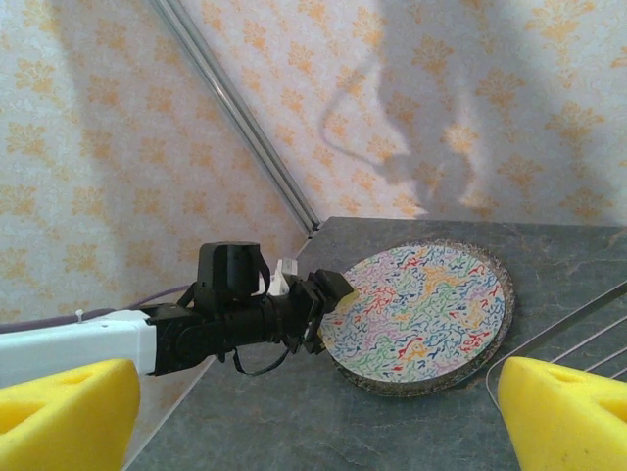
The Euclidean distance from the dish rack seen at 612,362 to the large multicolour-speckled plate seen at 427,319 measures 19.8 cm.
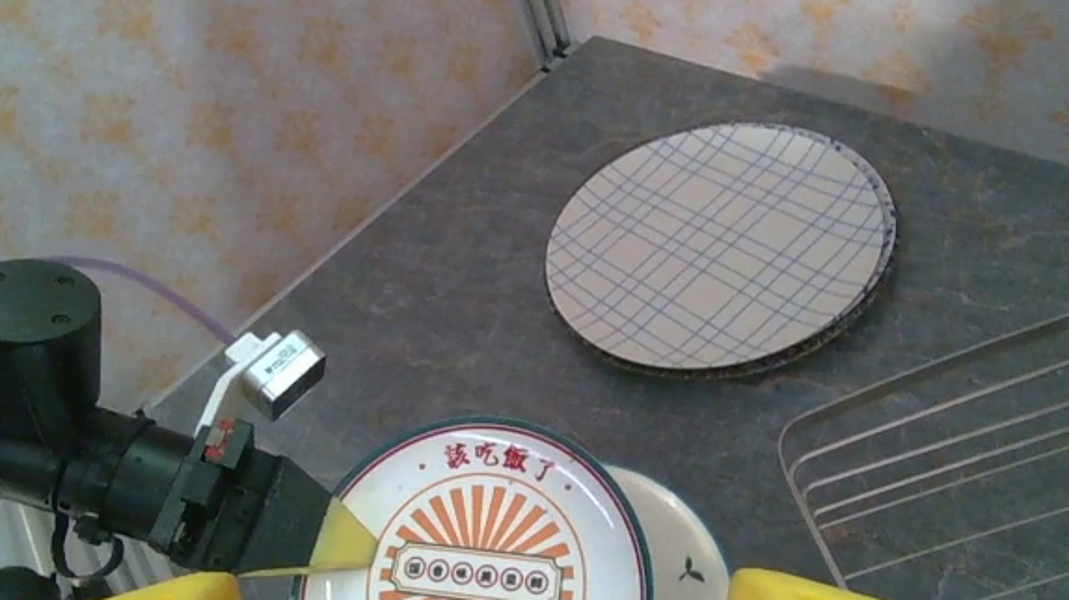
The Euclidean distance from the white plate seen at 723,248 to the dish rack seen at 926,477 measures 21.5 cm.
